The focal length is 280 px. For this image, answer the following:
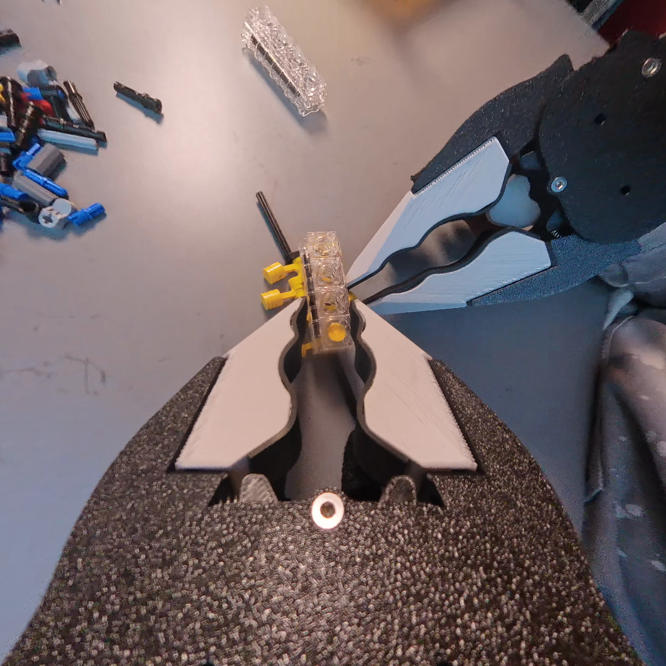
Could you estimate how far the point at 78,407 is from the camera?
123 millimetres

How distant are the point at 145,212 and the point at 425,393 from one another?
167 mm

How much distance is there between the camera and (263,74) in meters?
0.20

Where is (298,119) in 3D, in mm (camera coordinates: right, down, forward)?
(-25, -153, 200)

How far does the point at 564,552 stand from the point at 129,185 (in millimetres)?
218

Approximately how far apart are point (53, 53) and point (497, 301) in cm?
27.5

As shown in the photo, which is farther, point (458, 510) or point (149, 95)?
point (149, 95)

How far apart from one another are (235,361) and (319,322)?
5.6 centimetres

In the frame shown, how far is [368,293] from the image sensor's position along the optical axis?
0.19 metres

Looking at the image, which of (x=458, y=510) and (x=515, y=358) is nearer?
(x=458, y=510)

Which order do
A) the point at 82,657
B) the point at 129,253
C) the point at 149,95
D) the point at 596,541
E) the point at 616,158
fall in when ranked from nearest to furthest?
the point at 82,657 → the point at 616,158 → the point at 129,253 → the point at 149,95 → the point at 596,541

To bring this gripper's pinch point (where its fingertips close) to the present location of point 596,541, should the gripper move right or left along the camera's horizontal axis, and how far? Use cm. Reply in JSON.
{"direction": "right", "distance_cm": 18.3}

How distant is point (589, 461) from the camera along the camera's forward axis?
219 mm

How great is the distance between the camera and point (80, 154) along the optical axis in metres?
0.15

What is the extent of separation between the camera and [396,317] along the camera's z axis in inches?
7.48

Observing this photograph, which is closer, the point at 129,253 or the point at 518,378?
the point at 129,253

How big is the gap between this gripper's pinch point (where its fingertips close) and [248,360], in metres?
0.07

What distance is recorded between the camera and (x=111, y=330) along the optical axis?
13.3 centimetres

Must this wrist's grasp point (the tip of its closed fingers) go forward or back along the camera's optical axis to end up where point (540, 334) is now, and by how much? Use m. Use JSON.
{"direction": "forward", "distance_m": 0.081}

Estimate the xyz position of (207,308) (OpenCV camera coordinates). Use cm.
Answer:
(-6.8, -1.3, 15.0)

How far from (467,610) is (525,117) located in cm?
16.8

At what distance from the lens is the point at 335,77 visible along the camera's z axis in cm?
22.1

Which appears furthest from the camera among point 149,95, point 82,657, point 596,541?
point 596,541

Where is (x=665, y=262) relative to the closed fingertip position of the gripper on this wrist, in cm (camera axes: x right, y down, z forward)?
(25.3, -4.0, 6.1)

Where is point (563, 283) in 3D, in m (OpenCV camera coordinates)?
(0.112, -0.024, 0.136)

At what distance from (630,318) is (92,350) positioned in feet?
1.30

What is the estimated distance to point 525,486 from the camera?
60 millimetres
